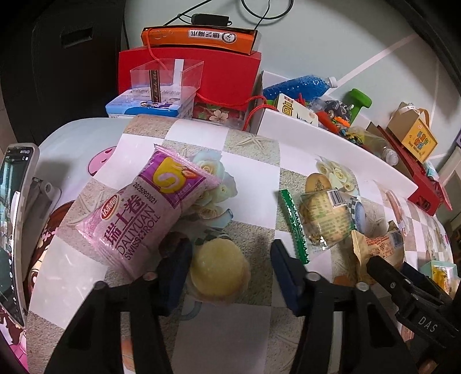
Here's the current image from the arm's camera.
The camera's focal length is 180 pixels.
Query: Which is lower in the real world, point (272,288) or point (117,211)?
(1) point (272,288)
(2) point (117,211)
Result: (1) point (272,288)
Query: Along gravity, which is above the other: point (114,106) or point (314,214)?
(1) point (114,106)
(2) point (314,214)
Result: (2) point (314,214)
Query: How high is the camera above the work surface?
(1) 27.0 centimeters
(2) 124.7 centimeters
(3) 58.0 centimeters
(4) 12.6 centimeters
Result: (4) 12.6 centimeters
